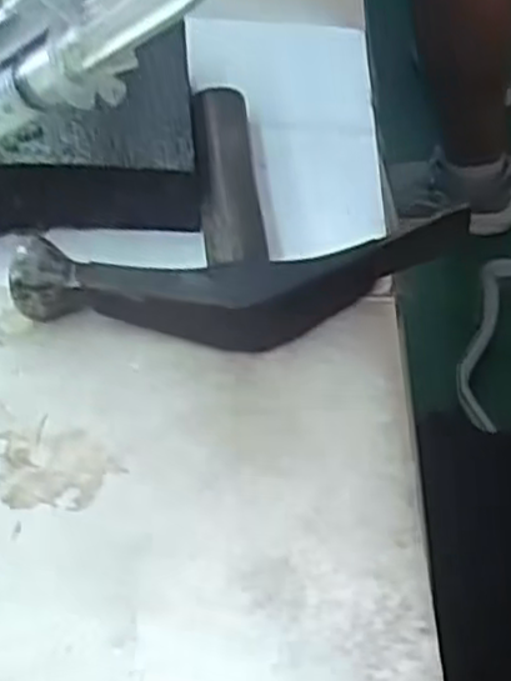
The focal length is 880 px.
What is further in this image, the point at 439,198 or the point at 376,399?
the point at 439,198

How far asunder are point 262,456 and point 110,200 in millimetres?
128

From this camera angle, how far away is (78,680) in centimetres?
25.9

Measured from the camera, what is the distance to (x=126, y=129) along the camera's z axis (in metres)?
0.366

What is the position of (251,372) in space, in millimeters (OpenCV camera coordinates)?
(-1, 12, 327)

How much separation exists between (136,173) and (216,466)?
0.122m

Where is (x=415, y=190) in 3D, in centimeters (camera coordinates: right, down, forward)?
(24.4, -22.3, 137.2)

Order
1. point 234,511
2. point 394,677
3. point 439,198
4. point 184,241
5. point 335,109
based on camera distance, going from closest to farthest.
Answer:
point 394,677, point 234,511, point 184,241, point 335,109, point 439,198

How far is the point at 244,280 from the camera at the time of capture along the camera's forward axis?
325mm

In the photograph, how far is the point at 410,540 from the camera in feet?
0.918

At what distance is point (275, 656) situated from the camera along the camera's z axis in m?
0.257

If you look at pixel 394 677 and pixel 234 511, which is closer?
pixel 394 677

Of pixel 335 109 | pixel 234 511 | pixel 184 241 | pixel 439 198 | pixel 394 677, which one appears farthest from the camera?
pixel 439 198

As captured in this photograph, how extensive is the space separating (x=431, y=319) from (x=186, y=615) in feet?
3.152

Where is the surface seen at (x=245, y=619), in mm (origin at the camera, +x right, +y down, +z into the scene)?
(-4, 86, 266)

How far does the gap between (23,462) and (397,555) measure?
13.3 centimetres

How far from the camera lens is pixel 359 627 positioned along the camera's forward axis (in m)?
0.262

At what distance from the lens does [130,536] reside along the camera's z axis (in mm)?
288

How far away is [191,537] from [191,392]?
0.191 feet

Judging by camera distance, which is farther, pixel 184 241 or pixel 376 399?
pixel 184 241

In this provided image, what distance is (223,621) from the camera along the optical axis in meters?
0.267

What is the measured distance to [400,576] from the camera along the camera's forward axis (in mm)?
272

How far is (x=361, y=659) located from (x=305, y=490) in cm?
6.1
